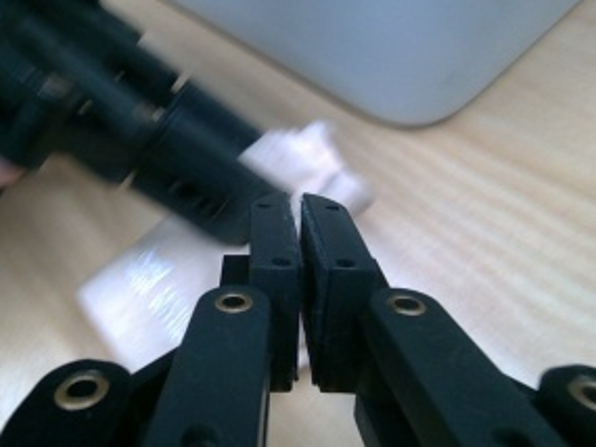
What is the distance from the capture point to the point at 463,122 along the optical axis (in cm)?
18.9

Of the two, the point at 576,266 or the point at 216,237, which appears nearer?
the point at 216,237

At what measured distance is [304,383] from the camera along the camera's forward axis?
0.131 m

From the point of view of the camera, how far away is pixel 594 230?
0.530ft

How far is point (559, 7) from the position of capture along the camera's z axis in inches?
8.21

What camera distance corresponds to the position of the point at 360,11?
153 millimetres

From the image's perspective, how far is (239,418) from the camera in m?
0.046

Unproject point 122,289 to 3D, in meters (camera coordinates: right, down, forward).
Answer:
(-0.053, 0.020, 0.134)

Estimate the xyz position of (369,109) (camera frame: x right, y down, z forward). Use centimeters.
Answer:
(2.8, -4.5, 18.3)

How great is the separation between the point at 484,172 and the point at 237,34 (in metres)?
0.125

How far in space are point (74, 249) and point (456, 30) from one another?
14.6 cm

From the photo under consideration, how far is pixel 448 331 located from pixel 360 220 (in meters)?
0.100

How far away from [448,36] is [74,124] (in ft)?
0.381

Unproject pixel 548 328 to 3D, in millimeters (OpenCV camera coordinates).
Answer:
(74, 31, 142)

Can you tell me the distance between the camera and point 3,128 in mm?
83

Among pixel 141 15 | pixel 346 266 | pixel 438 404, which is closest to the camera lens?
pixel 438 404

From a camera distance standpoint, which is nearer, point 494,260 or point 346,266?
point 346,266

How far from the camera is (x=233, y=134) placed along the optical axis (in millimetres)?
148

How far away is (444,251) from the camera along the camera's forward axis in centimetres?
15.6

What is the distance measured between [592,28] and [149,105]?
20.7 cm

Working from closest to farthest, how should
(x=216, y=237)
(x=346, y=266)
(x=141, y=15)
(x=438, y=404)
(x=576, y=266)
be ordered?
(x=438, y=404) → (x=346, y=266) → (x=216, y=237) → (x=576, y=266) → (x=141, y=15)

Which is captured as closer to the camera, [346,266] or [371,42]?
[346,266]
